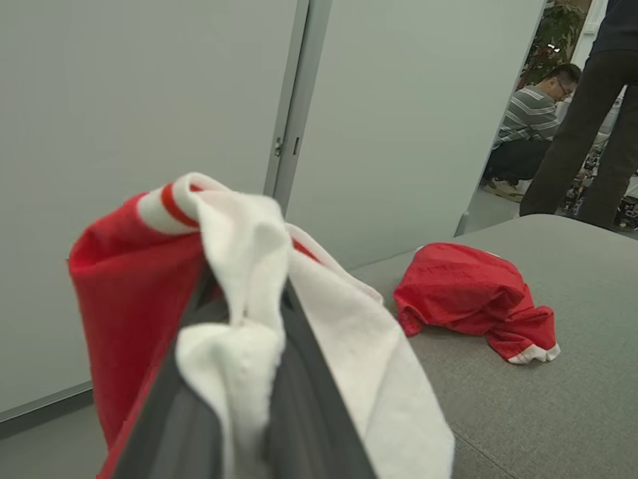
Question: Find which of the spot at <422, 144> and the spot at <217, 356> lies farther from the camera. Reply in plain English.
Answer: Comparing the spot at <217, 356> and the spot at <422, 144>, the more distant object is the spot at <422, 144>.

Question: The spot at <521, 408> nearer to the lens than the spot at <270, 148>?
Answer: yes

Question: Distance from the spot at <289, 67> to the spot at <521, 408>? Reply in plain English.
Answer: The direct distance between the spot at <521, 408> and the spot at <289, 67> works out to 0.587 m.

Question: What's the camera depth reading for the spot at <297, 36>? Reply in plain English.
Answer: Looking through the camera, the spot at <297, 36> is about 0.690 m away.

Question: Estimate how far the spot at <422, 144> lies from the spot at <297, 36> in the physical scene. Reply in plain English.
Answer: The real-world distance between the spot at <297, 36> and the spot at <422, 144> is approximately 0.574 m.

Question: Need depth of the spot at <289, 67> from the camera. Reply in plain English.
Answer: The spot at <289, 67> sits 0.707 m from the camera.

